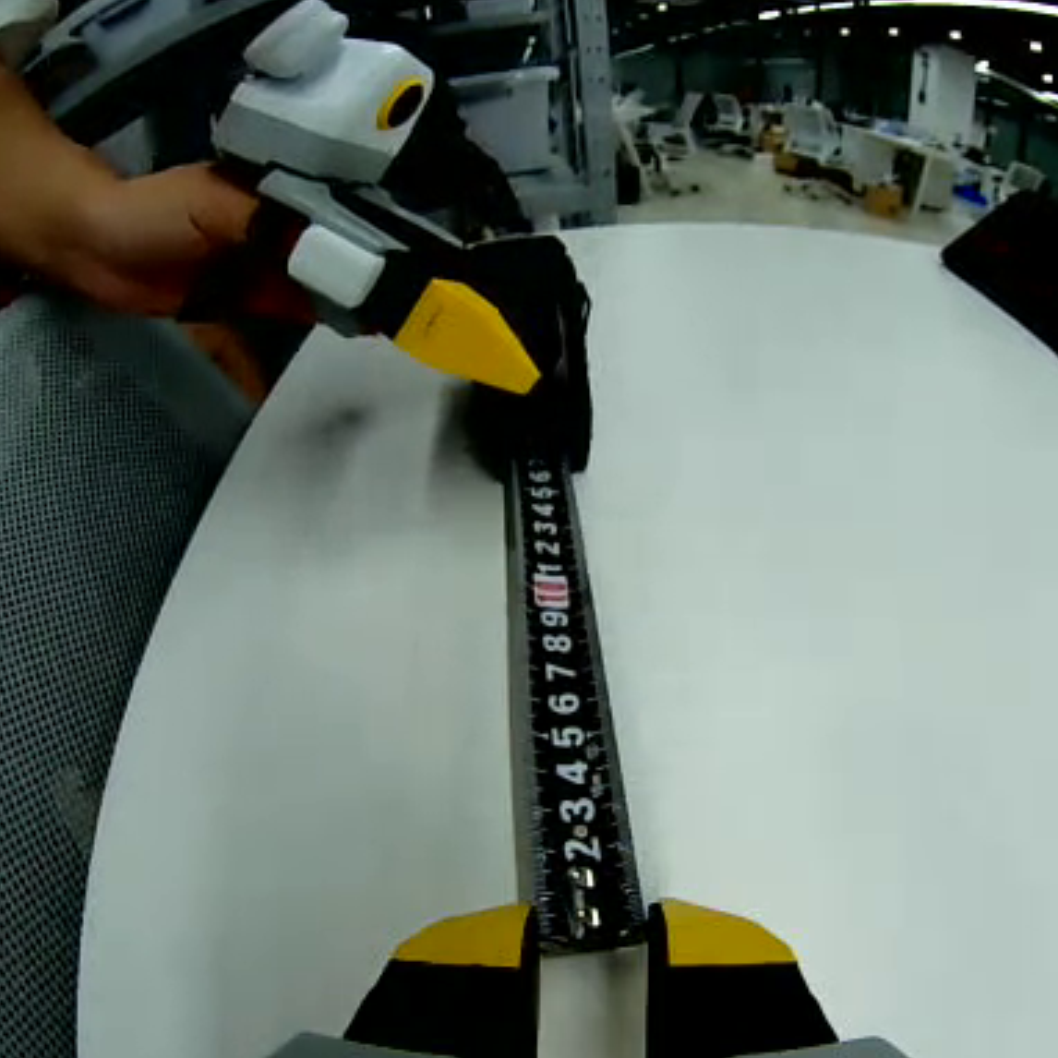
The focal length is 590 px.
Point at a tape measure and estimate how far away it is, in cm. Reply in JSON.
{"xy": [583, 890], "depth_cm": 11.3}
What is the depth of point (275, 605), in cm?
19.7
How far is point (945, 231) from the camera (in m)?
2.738
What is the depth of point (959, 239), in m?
0.419
